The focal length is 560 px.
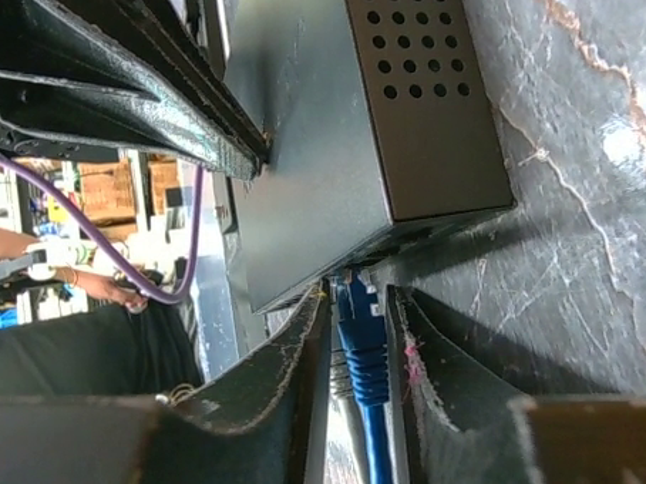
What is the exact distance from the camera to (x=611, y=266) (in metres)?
0.08

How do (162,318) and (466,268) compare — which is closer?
(466,268)

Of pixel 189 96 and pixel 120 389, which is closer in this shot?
pixel 189 96

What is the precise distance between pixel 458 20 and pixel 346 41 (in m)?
0.02

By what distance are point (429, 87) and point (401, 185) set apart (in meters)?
0.02

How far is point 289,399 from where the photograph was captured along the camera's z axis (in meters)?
0.09

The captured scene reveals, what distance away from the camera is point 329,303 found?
14.7 centimetres

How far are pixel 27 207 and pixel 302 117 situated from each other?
11.456ft

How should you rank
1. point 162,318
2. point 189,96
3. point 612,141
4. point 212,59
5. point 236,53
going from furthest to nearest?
point 162,318 → point 212,59 → point 236,53 → point 189,96 → point 612,141

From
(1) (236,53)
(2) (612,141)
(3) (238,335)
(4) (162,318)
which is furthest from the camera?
(4) (162,318)

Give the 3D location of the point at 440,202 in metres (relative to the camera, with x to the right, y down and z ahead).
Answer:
(0.020, -0.007, 0.095)

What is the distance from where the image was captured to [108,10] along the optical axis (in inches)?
5.67

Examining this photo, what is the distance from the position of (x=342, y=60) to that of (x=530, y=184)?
4.2cm

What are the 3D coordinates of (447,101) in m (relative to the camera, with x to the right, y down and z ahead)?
(0.023, -0.026, 0.099)

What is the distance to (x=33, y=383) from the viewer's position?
0.90m

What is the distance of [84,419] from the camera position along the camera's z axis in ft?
0.12

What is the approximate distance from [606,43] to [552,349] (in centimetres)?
5.1

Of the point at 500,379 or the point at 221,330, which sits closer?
the point at 500,379

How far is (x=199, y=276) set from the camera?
0.72 meters

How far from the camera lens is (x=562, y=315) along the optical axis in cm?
9.1

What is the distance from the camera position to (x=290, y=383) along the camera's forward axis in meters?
0.09

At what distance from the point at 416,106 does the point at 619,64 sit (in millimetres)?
35

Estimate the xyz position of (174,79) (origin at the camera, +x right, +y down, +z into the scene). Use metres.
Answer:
(-0.041, -0.045, 0.155)
